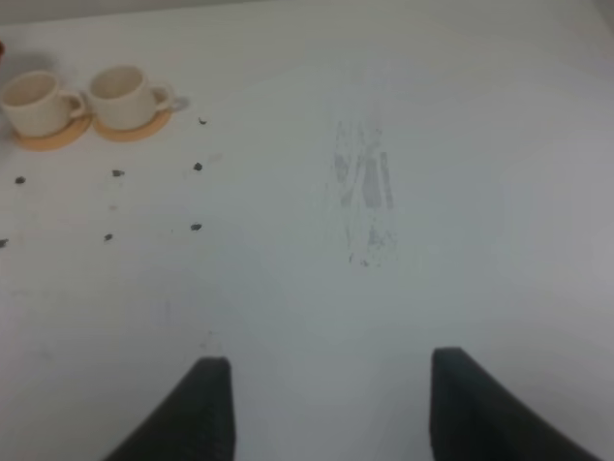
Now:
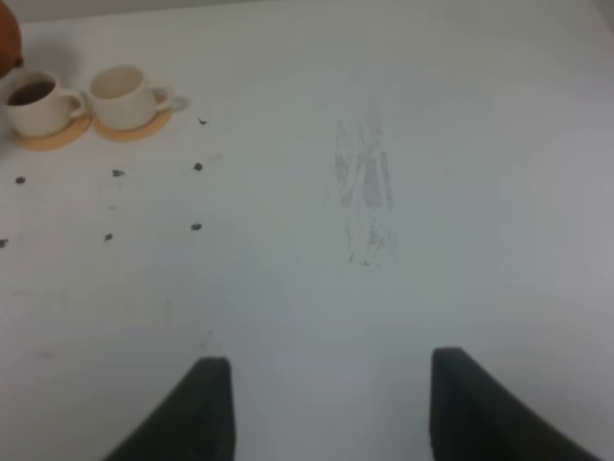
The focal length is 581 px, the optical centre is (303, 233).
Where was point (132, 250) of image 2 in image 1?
[131, 250]
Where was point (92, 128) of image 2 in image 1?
[92, 128]
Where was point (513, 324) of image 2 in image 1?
[513, 325]
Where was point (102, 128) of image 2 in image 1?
[101, 128]
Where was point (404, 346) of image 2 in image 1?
[403, 346]
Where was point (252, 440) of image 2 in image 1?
[251, 440]
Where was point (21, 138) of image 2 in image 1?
[21, 139]
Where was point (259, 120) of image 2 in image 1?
[258, 120]
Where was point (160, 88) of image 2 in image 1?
[159, 88]
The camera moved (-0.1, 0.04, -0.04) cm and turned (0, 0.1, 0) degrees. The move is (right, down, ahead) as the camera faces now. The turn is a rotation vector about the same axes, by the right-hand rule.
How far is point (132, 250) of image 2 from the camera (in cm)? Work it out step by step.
Match in image 1: (131, 250)
Lens distortion: small
Without the rotation = (131, 250) rotated by (0, -0.1, 0) degrees = (130, 250)
Disparity in x = 130 - 132 = -2 px, too small to triangulate
Estimated depth: about 46.3 cm
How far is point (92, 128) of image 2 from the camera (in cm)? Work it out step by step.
Match in image 1: (92, 128)
Lens distortion: small
Without the rotation = (92, 128) rotated by (0, -0.1, 0) degrees = (91, 128)
Disparity in x = 91 - 92 = -1 px, too small to triangulate
Estimated depth: about 56.8 cm
